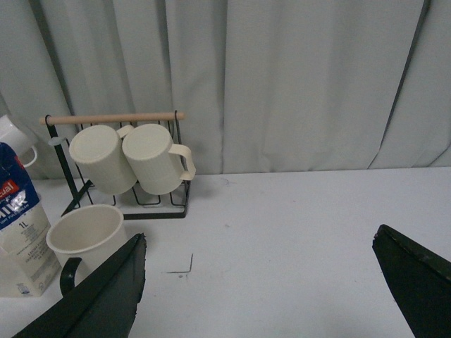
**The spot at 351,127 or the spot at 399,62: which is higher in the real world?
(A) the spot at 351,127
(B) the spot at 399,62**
B

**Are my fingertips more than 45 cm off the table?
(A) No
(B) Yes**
A

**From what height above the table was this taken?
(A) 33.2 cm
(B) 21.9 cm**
A

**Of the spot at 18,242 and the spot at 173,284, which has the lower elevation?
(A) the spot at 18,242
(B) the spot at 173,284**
B

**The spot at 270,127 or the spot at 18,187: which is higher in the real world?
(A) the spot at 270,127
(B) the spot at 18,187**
B

